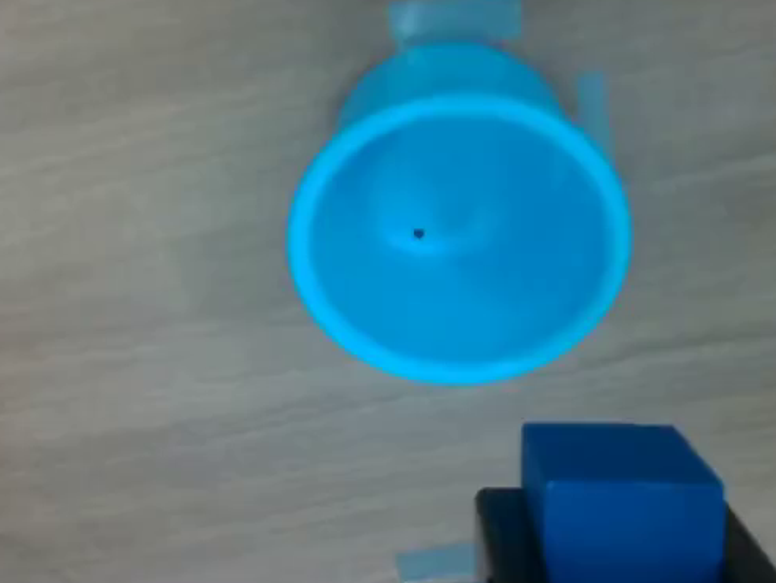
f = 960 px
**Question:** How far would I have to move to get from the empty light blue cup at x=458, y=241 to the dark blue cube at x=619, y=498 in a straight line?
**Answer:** I'd say 22.3 cm.

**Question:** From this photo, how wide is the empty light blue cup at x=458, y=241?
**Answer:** 9.7 cm or so.

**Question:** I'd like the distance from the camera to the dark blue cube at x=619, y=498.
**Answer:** 13.3 cm or so.

